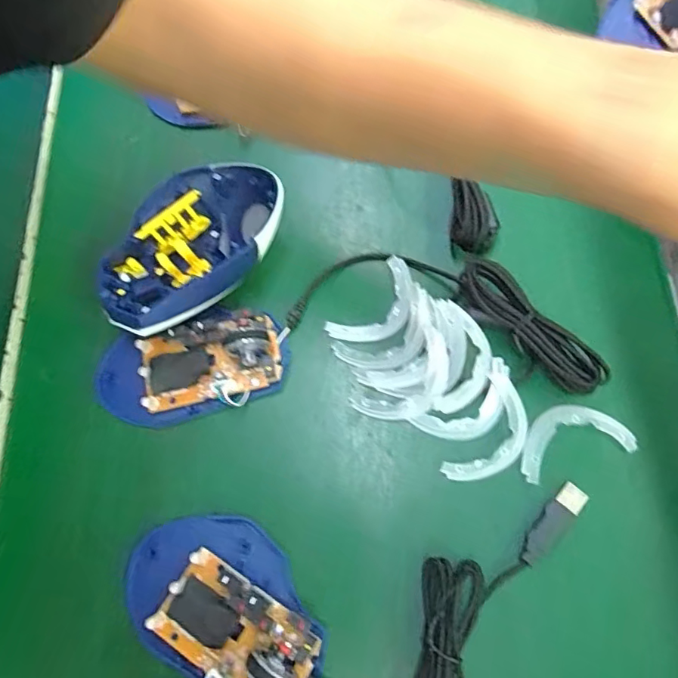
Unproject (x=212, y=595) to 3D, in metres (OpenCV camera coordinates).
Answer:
(-0.064, 0.130, 0.261)

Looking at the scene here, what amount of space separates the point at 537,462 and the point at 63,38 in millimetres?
283

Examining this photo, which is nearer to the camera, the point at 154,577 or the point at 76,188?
the point at 154,577

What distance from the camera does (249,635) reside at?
0.254m

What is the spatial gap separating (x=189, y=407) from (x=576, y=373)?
0.219 metres

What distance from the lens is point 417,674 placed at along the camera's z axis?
0.245 m

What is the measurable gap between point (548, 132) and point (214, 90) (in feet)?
0.466

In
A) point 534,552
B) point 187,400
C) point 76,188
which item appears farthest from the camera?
point 76,188

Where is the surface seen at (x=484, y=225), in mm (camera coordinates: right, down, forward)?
(88, -69, 309)

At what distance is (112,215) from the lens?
1.175ft

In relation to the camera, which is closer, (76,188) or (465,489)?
(465,489)

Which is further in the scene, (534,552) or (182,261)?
(182,261)

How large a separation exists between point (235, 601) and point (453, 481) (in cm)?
12.6

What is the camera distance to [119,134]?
36.1 centimetres

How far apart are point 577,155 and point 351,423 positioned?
0.191 metres

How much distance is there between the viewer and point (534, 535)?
0.256 metres

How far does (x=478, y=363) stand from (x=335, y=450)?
94 millimetres

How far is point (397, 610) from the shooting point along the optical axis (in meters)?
0.260

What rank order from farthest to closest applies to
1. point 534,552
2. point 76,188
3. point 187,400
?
point 76,188 > point 187,400 > point 534,552

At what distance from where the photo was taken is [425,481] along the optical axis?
278mm

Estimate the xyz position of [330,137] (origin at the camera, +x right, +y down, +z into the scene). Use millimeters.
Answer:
(-3, -82, 211)

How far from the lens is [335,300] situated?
0.334 metres

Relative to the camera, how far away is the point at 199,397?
0.298 m
